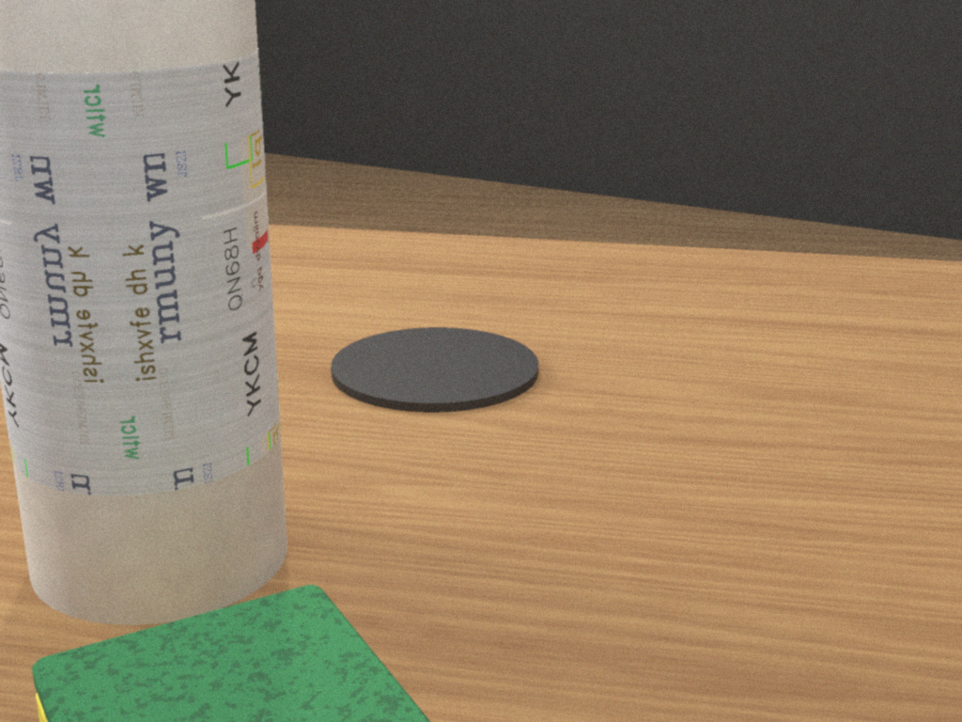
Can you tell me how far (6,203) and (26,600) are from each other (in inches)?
4.66

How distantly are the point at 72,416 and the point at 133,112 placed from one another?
82 mm

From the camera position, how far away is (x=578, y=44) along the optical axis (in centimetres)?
361.0

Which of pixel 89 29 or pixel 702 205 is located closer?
pixel 89 29

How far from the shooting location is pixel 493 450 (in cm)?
44.8

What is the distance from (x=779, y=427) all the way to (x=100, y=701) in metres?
0.289

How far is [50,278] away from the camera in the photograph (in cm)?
30.8

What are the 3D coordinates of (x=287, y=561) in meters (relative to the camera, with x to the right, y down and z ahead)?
(-0.058, 0.061, 0.375)

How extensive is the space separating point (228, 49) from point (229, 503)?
12.2 cm

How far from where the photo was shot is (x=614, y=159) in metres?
3.670

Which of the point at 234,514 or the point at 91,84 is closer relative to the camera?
the point at 91,84

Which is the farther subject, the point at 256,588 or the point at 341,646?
the point at 256,588

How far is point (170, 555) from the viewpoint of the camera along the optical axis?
0.337m

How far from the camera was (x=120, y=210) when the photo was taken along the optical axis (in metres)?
0.301

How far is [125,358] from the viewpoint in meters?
0.314

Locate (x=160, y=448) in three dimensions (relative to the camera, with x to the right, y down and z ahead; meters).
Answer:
(-0.084, 0.023, 0.326)

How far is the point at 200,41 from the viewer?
0.981 ft

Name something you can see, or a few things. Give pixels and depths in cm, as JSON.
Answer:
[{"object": "coaster", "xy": [434, 369], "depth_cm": 51.0}]
